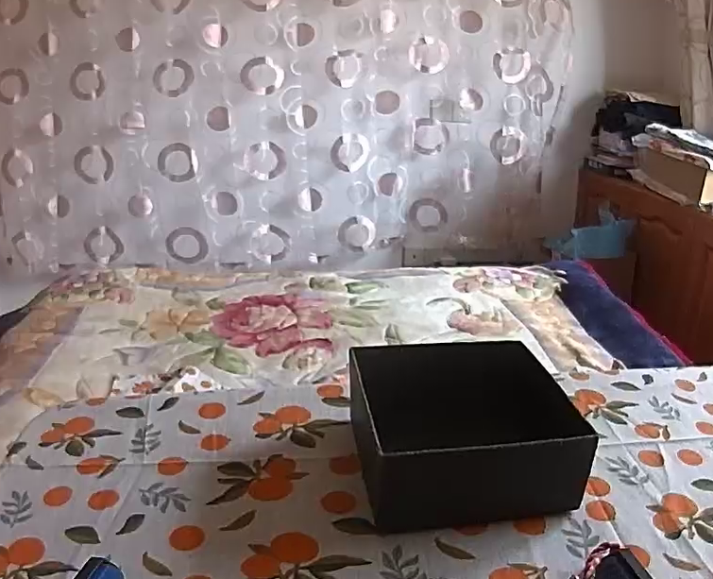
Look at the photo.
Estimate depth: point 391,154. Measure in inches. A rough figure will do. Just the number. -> 86
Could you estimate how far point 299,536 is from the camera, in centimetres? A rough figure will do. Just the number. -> 30
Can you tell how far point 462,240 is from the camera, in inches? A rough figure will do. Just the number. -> 91
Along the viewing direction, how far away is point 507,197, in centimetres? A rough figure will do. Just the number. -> 228
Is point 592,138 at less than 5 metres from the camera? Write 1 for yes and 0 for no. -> 1
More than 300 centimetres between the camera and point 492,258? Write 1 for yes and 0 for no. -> 0
